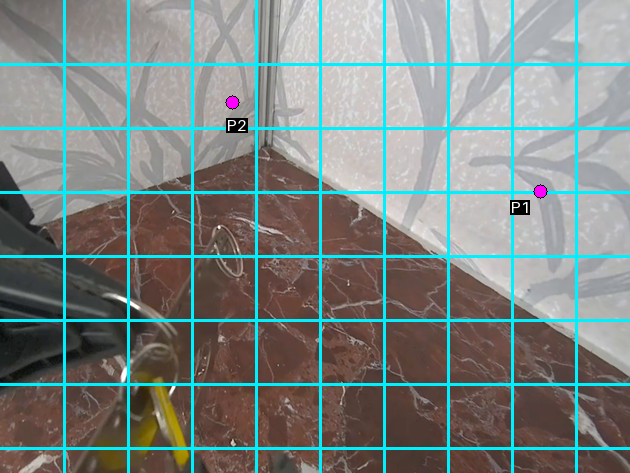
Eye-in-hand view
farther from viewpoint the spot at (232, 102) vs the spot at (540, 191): the spot at (232, 102)
